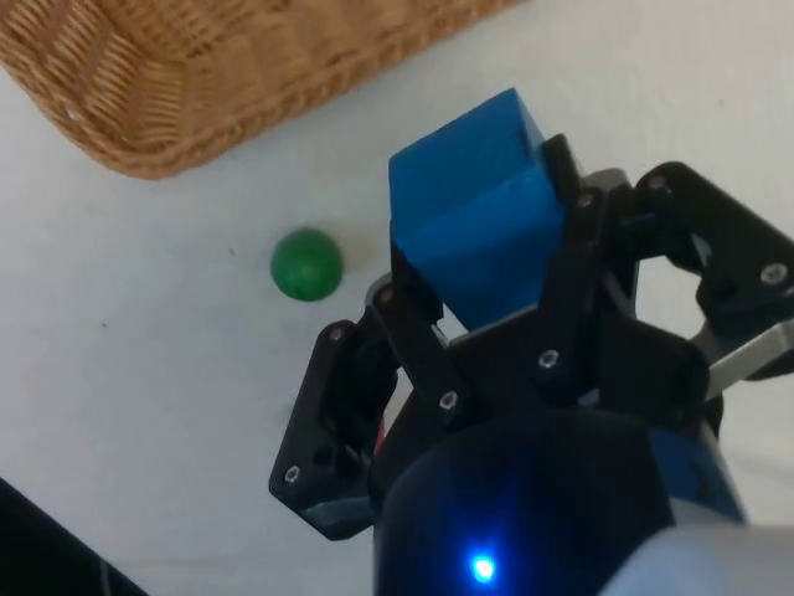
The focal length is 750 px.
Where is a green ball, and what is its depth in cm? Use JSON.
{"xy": [307, 267], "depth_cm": 44.3}
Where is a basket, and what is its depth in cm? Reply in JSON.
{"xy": [155, 86], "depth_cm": 37.9}
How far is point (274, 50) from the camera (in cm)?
35.7
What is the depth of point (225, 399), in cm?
57.4
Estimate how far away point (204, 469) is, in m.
0.631
